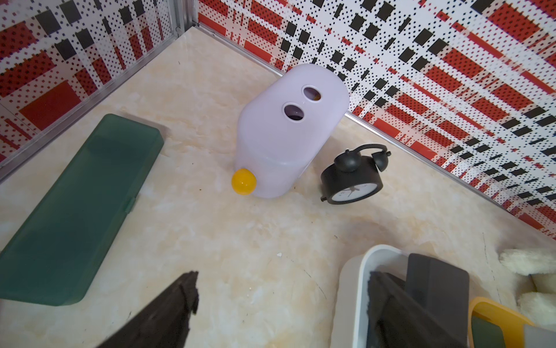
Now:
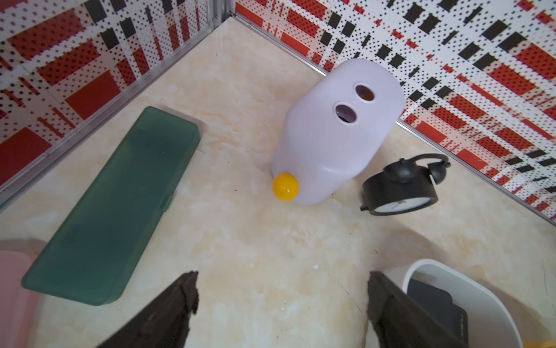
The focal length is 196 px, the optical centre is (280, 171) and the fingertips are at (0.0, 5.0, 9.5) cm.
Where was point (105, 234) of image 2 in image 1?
[65, 238]
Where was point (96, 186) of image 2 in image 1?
[54, 193]
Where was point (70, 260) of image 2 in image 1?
[28, 265]
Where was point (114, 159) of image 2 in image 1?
[72, 165]
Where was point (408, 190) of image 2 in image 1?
[357, 178]
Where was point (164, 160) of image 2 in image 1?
[125, 164]
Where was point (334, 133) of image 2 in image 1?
[283, 131]
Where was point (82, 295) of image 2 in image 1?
[42, 298]
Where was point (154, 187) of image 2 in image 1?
[116, 190]
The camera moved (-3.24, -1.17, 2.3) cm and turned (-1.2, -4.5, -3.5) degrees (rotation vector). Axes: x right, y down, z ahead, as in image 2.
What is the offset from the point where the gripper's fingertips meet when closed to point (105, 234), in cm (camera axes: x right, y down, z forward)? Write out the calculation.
In image 1: (65, 238)
Lens distortion: small
With the camera's turn undone = (65, 238) rotated by (1.2, 4.5, 3.5) degrees = (94, 217)
Parallax in y = 217 - 234 = -17 px
Pixels from centre = 217 - 171 = 46 px
Depth = (focal length * move down - pixels from centre * move ahead) / parallax = (196 * (-1.17) - 46 * 2.3) / (-17) = (-229.32 - 105.8) / (-17) = -335.12 / (-17) = 19.7 cm
Right of the camera ~ -17.8 cm
Down from the camera ~ 5.9 cm
From the fingertips = (right, down, depth) - fingertips = (-17.8, 5.9, 19.7) - (0.0, 5.0, 9.5) = (-17.8, 0.9, 10.2) cm
Between the fingers? no
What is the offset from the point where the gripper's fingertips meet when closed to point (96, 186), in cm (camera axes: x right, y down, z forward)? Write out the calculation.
In image 1: (54, 193)
Lens distortion: small, but non-square pixels can throw off triangulation
Estimated depth ~ 19.9 cm
Right of the camera ~ -18.8 cm
Down from the camera ~ 1.4 cm
From the fingertips = (right, down, depth) - fingertips = (-18.8, 1.4, 19.9) - (0.0, 5.0, 9.5) = (-18.8, -3.6, 10.4) cm
Between the fingers? no
